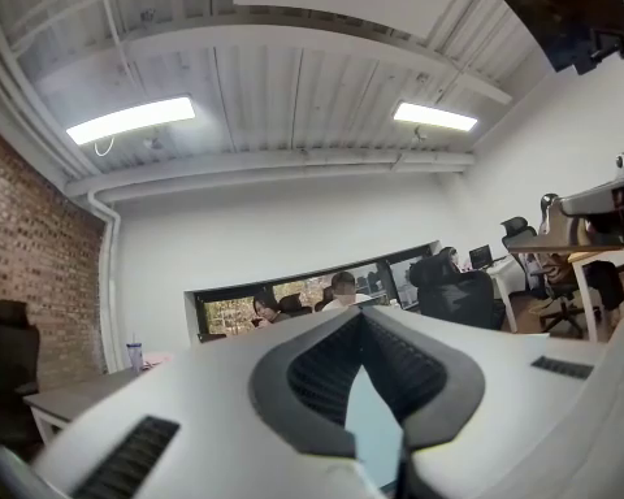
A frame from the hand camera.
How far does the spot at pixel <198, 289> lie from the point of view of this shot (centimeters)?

207.1

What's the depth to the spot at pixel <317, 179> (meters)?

2.604

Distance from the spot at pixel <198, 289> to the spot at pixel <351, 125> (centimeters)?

259.6

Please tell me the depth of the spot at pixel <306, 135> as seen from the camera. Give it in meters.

2.127

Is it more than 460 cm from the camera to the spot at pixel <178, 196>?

no

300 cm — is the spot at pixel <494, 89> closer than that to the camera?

yes

